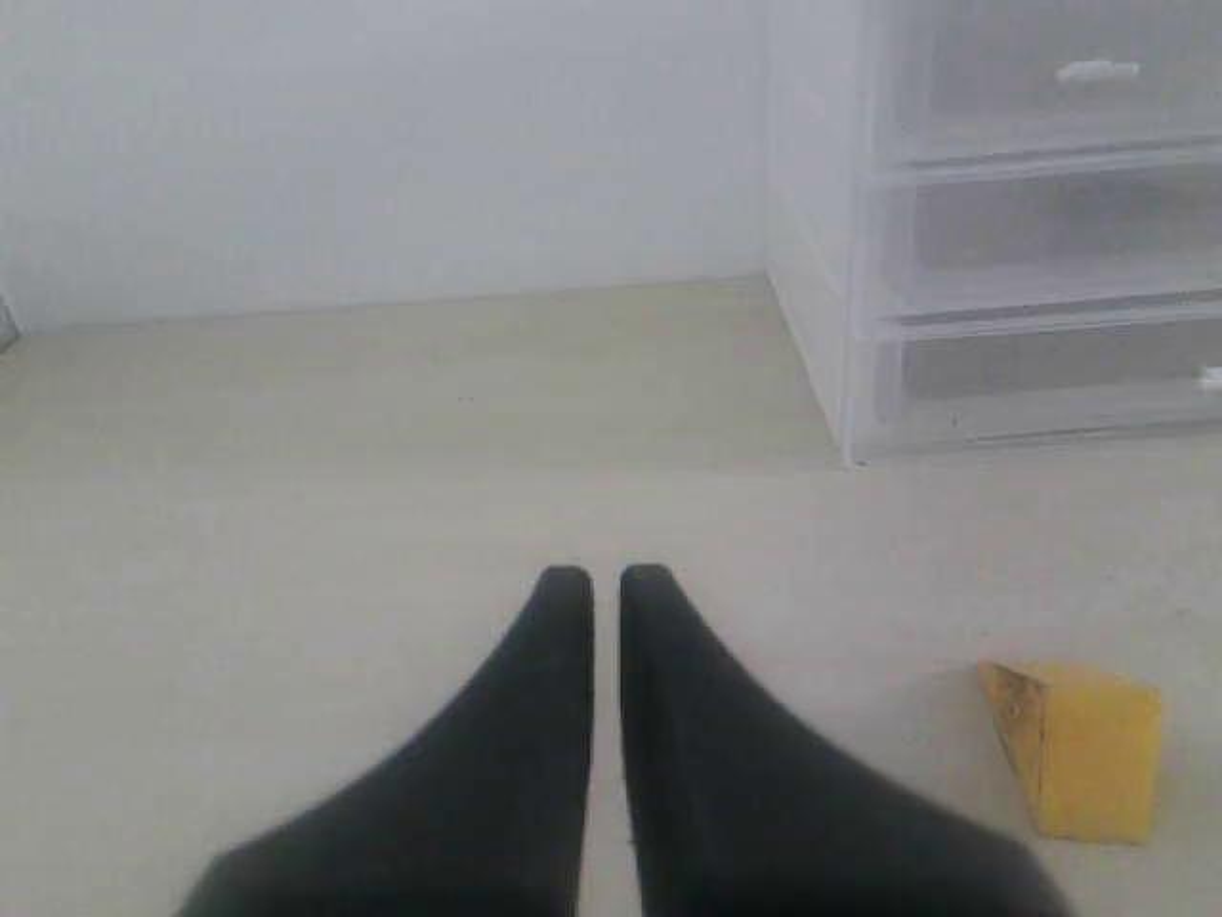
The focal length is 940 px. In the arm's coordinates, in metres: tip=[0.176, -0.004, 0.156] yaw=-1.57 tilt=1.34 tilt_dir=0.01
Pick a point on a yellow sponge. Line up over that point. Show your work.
Yellow sponge: pixel (1079, 726)
Going straight down, the gripper lands: below the image
Offset right in the image ≈ 0.130 m
Offset up in the image ≈ 0.101 m
Image right, in the arm's axes = (cos(yaw), sin(yaw)) = (cos(-1.57), sin(-1.57)) = (0.001, -1.000)
Image up, in the arm's axes = (-sin(yaw), cos(yaw)) = (1.000, 0.001)
Move = offset right × image right + offset up × image up = 0.130 × (0.001, -1.000) + 0.101 × (1.000, 0.001) = (0.101, -0.130) m
New position = tip + move = (0.176, -0.004) + (0.101, -0.130) = (0.277, -0.134) m
Distance to move = √(0.101² + (-0.130)²) = 0.165 m
Already lined up (within 0.02 m)? 0.165 ≥ 0.02, so no
